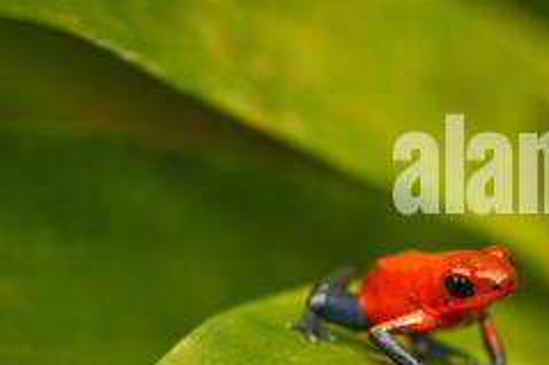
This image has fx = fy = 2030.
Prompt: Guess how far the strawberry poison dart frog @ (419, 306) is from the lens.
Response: It's roughly 19.9 cm from the lens.

